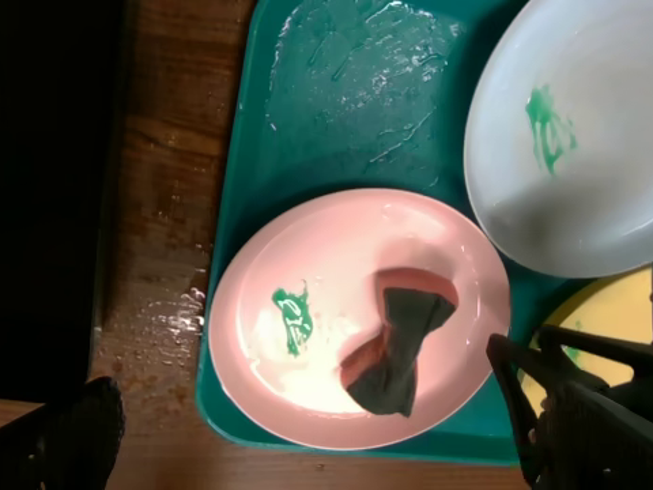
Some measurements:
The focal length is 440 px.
If the white plate at x=645, y=68 is the target, which direction of camera turn would correct the aim, left or right? right
If this photo were printed as a transparency, would the white plate at x=645, y=68 appear on the right or left when viewed face-down? left
